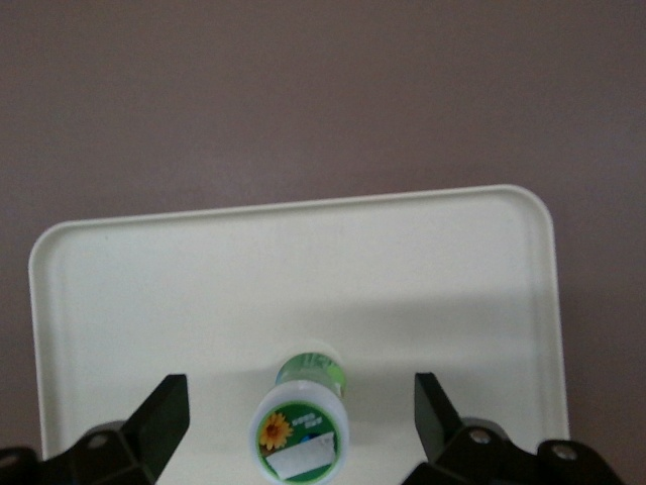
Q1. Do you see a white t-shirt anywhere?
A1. No.

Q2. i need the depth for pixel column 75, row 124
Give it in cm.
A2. 30.4 cm.

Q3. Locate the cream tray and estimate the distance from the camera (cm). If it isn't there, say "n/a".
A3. column 304, row 273, 29.4 cm

